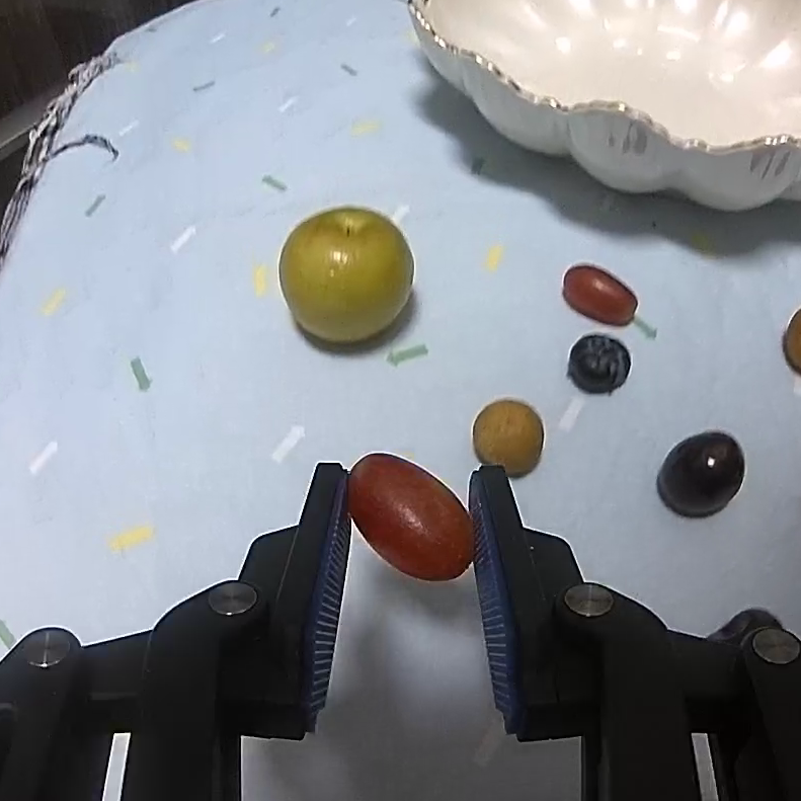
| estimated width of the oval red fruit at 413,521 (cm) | 1.8 |
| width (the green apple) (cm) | 4.5 |
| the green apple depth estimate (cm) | 20.2 |
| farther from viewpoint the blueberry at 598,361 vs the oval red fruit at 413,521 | blueberry |
